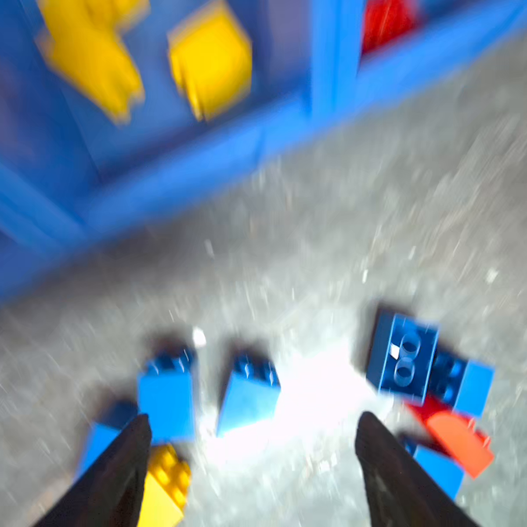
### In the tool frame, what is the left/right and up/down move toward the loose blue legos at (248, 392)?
left by 1 millimetre, down by 61 millimetres

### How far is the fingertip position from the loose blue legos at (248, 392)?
92 millimetres

